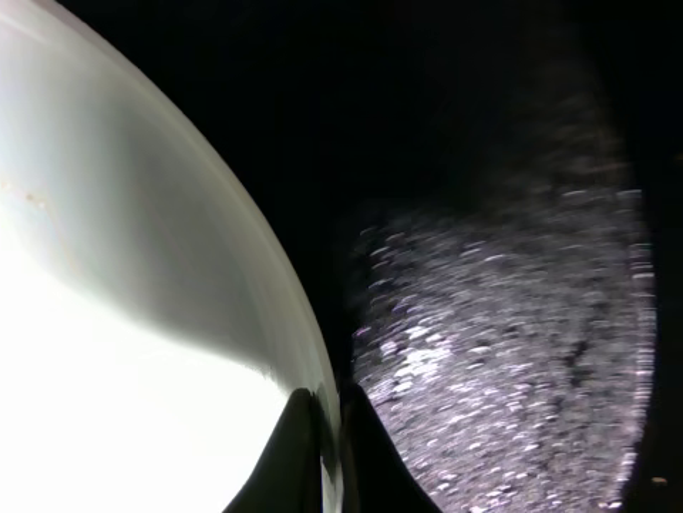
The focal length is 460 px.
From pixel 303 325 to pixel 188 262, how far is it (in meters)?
0.027

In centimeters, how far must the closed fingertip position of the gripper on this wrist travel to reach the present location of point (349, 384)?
1.4

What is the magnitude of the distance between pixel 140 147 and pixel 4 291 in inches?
1.76

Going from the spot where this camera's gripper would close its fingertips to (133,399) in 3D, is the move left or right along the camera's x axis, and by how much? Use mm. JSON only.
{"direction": "left", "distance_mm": 42}

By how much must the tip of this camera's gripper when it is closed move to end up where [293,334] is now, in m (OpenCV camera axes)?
(-0.005, -0.018, 0.004)

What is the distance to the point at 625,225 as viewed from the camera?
0.291 feet

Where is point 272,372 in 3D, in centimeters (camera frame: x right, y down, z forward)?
(-1.5, 2.5, 10.1)

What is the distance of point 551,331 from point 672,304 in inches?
0.91

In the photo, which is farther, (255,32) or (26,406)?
(26,406)

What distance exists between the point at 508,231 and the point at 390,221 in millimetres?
23

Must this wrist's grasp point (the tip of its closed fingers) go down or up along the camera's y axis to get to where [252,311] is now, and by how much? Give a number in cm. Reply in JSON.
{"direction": "up", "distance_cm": 2.3}

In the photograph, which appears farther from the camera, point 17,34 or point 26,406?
point 26,406

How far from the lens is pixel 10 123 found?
0.083 metres

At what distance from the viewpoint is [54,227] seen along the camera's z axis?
3.54 inches

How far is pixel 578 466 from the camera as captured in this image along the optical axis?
11.1 cm

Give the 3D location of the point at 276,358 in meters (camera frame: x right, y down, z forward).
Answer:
(-0.014, 0.022, 0.100)

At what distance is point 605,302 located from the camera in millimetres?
95

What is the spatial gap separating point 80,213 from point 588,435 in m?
0.120

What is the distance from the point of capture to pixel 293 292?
3.78 inches

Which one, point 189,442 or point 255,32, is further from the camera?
point 189,442

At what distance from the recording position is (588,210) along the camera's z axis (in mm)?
88

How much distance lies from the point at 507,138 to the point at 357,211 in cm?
3.0

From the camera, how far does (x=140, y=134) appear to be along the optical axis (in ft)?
0.279

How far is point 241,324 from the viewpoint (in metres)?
0.098

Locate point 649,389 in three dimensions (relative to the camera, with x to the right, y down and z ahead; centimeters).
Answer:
(6.6, 2.9, 10.2)
